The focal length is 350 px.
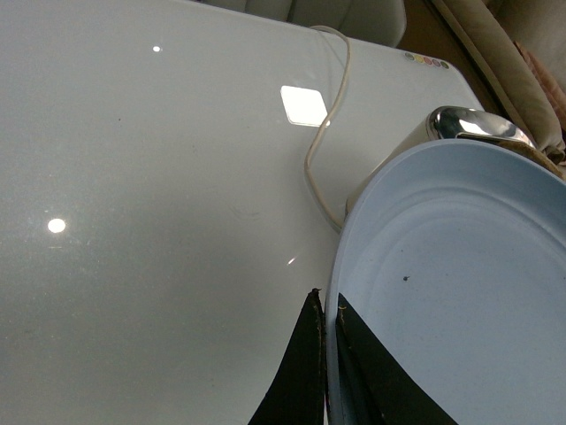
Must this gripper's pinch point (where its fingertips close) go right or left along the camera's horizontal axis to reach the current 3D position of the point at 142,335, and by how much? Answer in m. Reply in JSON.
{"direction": "left", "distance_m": 0.133}

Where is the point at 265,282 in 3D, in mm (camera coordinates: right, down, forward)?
(-18, 70, 379)

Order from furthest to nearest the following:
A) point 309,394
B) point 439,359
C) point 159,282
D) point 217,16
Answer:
point 217,16 → point 159,282 → point 439,359 → point 309,394

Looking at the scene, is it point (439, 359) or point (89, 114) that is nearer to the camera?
point (439, 359)

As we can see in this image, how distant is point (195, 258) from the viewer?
36.1 centimetres

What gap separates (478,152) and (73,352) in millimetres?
320

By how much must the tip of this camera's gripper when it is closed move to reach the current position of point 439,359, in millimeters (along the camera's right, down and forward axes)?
(48, 29, 24)

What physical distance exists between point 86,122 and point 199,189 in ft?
0.48

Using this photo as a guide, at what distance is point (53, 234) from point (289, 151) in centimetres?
29.6

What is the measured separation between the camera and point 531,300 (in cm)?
15.7

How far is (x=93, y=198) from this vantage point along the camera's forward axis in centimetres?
35.4

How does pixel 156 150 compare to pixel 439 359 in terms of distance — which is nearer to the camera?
pixel 439 359

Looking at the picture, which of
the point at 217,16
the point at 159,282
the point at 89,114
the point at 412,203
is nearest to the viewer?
the point at 412,203

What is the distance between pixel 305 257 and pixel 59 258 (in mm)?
248

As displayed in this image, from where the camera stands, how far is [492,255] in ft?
0.54

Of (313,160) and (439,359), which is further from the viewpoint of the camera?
(313,160)

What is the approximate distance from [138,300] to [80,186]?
0.440ft

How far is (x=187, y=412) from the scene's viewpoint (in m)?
0.30

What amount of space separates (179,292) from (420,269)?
10.05 inches

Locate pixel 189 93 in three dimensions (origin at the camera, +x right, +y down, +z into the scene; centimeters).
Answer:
(-12.6, -16.8, 47.6)

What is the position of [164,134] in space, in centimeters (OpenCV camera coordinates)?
(-14.4, -10.1, 42.7)

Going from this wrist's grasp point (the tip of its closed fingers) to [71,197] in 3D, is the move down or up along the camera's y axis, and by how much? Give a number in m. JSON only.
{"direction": "up", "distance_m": 0.041}

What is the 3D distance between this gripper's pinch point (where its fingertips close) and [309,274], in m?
0.31

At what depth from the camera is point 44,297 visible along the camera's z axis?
29.6cm

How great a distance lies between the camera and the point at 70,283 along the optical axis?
1.010 ft

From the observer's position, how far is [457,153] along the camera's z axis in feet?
0.51

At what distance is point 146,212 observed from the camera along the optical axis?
0.37 metres
